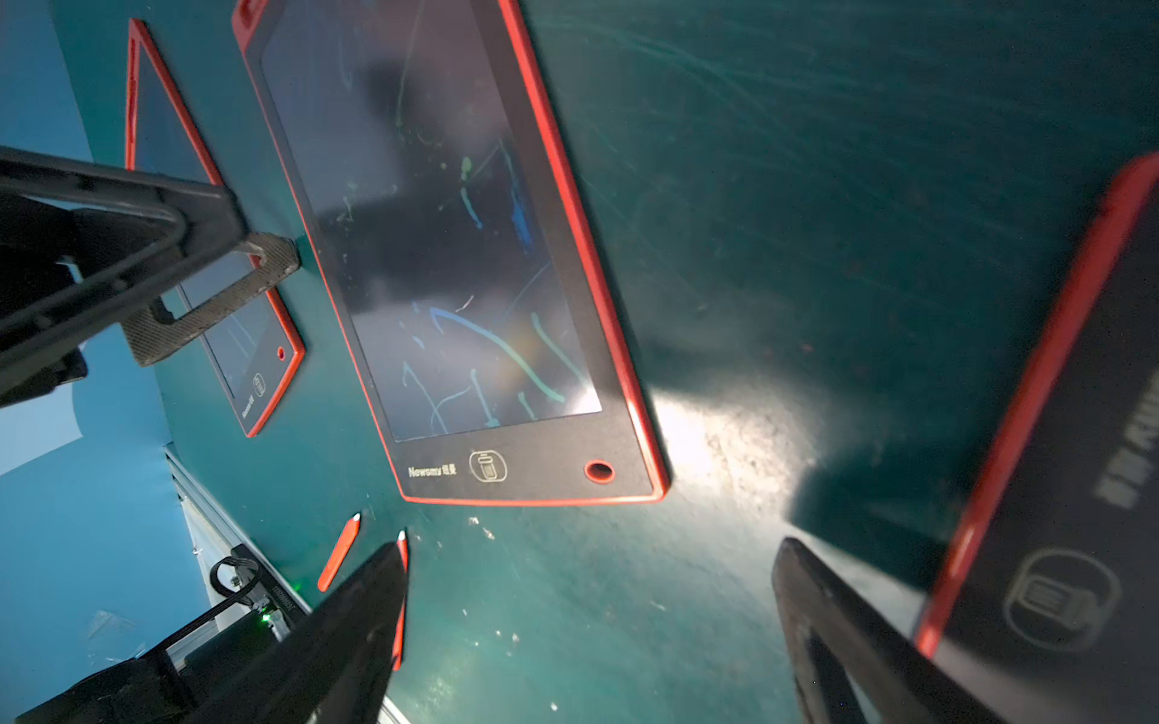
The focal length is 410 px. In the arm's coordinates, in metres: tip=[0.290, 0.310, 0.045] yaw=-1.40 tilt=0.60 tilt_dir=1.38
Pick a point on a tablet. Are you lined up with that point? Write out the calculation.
Tablet: at (404, 99)
Going straight down, the gripper lands at: (655, 502)
Error right in the picture ≈ -0.097 m
Error up in the picture ≈ 0.111 m
Picture right, in the arm's axes = (cos(yaw), sin(yaw)) = (cos(-1.40), sin(-1.40)) = (0.170, -0.985)
Picture up, in the arm's axes = (-sin(yaw), cos(yaw)) = (0.985, 0.170)
Move = error right * picture right + error up * picture up = -0.097 * (0.170, -0.985) + 0.111 * (0.985, 0.170) = (0.093, 0.114) m
New position = tip + move = (0.290, 0.310) + (0.093, 0.114) = (0.383, 0.424) m
Length of the move = sqrt(0.093^2 + 0.114^2) = 0.147 m
Lined up (within 0.02 m)? 0.147 >= 0.02, so no
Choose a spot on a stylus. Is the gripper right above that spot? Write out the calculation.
Stylus: at (348, 536)
Going straight down, the gripper lands at: (655, 502)
Error right in the picture ≈ -0.200 m
Error up in the picture ≈ -0.104 m
Picture right, in the arm's axes = (cos(yaw), sin(yaw)) = (cos(-1.40), sin(-1.40)) = (0.170, -0.985)
Picture up, in the arm's axes = (-sin(yaw), cos(yaw)) = (0.985, 0.170)
Move = error right * picture right + error up * picture up = -0.200 * (0.170, -0.985) + (-0.104) * (0.985, 0.170) = (-0.136, 0.179) m
New position = tip + move = (0.290, 0.310) + (-0.136, 0.179) = (0.154, 0.489) m
Length of the move = sqrt((-0.136)^2 + 0.179^2) = 0.225 m
Lined up (within 0.02 m)? 0.225 >= 0.02, so no
